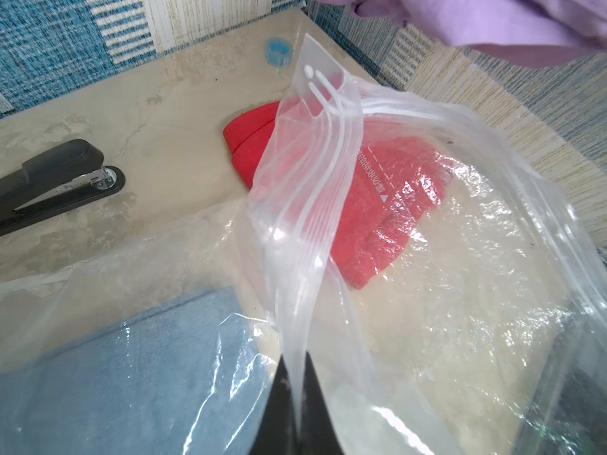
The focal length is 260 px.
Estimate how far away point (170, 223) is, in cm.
33.6
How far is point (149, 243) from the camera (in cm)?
32.1
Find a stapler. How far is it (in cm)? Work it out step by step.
Location: (64, 178)
Edge pixels: (22, 163), (44, 219)
Apparent size = √((44 - 22)² + (219 - 163)²) = 60 px
Actual size ≈ 6.6 cm
Depth = focal length · actual size / apparent size = 260 · 6.6 / 60 = 28.6 cm
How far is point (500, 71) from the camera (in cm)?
41.9
